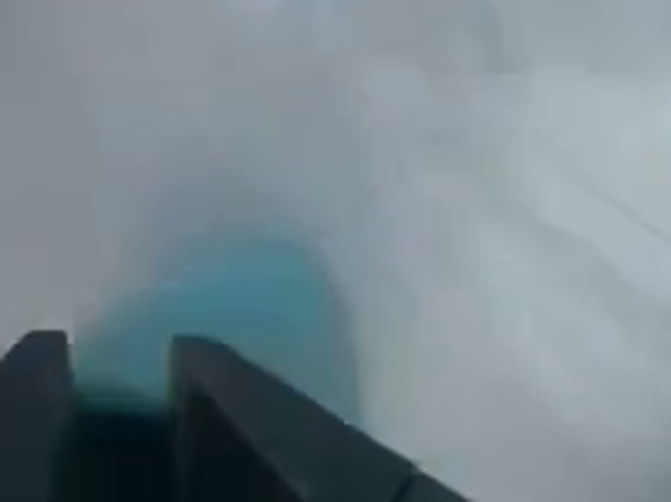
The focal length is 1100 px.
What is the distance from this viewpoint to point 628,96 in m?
0.27

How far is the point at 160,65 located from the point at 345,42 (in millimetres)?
48

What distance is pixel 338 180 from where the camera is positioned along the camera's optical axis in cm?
28.6

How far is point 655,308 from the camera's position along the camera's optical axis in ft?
0.94

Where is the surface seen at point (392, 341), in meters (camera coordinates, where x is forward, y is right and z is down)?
(0.298, 0.013, 0.023)

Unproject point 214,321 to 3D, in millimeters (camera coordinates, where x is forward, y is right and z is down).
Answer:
(301, -34, 19)

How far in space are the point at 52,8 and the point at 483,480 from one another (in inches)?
6.60

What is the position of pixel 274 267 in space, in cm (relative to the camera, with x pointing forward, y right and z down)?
(29.5, -1.7, 0.4)

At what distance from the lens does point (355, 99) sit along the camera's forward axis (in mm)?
279

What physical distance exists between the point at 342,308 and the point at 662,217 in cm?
7.8

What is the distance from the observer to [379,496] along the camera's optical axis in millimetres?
76

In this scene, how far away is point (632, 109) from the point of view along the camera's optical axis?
0.895 feet

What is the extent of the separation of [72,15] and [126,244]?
0.212 ft

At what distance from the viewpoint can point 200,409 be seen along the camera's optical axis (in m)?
0.09

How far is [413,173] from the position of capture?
0.28 meters

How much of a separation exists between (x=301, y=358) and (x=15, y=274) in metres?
0.09

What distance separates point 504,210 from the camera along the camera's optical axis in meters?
0.28
